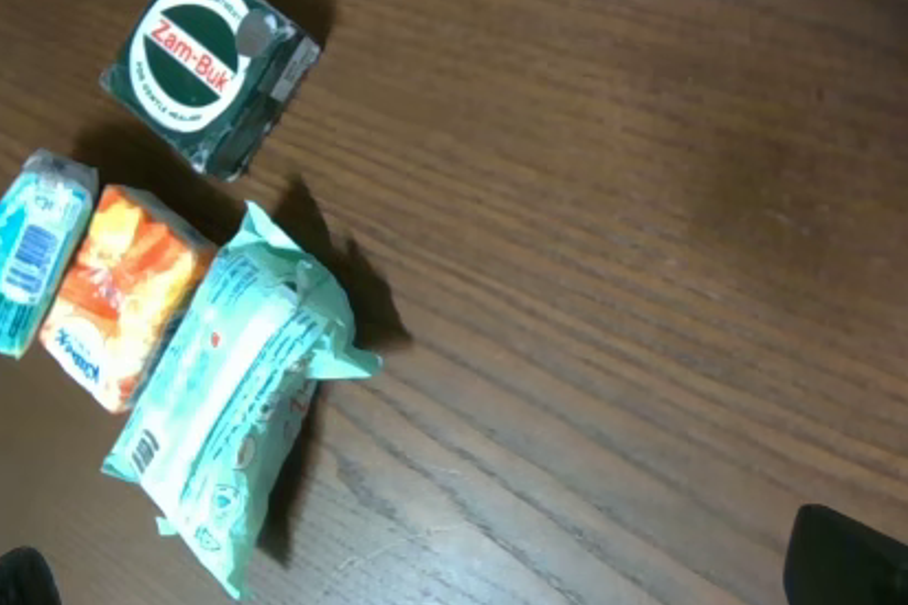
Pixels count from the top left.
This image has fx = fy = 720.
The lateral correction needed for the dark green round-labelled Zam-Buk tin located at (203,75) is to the left.
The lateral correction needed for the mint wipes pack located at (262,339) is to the left.
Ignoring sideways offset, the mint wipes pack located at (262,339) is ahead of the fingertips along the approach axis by 5.6 inches.
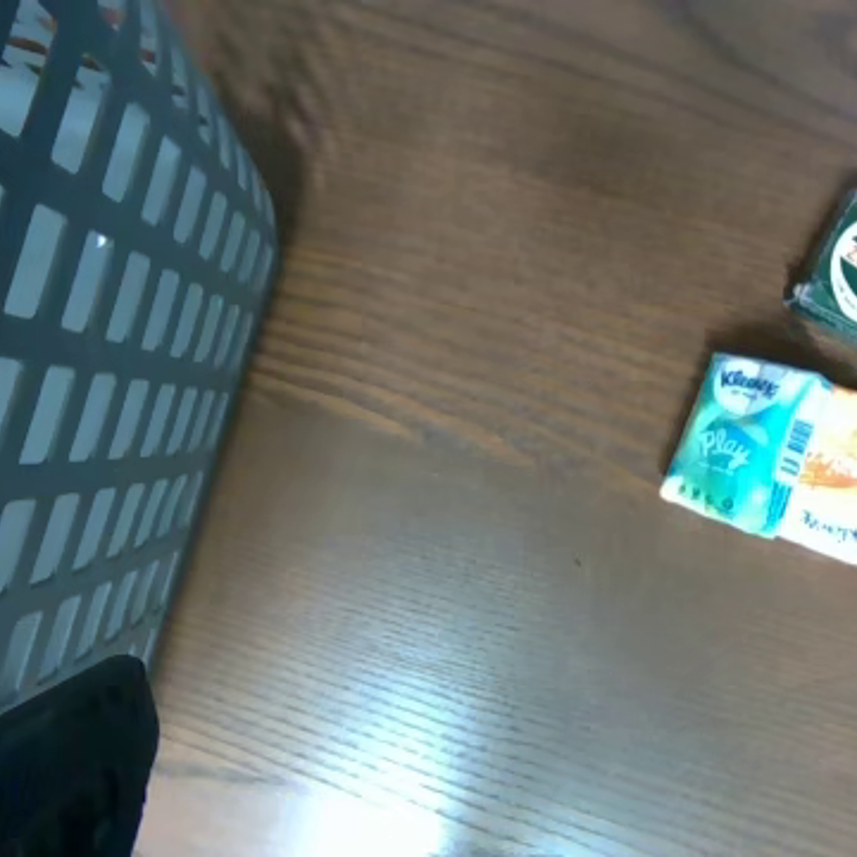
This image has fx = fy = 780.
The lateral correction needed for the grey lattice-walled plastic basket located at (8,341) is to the left.
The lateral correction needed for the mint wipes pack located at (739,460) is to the right.
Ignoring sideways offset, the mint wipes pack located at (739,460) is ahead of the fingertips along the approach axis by 9.0 inches.
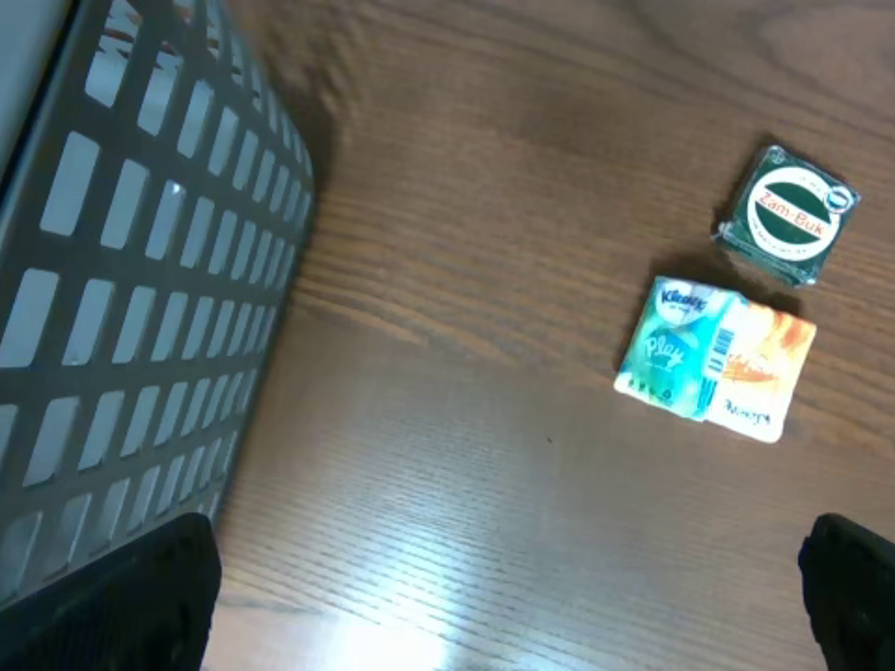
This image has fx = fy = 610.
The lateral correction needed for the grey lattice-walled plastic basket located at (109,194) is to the left.
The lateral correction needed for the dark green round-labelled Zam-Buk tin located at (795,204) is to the right.
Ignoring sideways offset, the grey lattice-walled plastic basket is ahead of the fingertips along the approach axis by 3.9 inches.
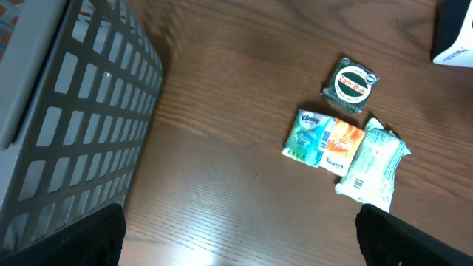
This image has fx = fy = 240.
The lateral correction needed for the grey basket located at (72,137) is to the left.
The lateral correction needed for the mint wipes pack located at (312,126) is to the right.
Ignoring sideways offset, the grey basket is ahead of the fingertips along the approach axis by 3.6 inches.
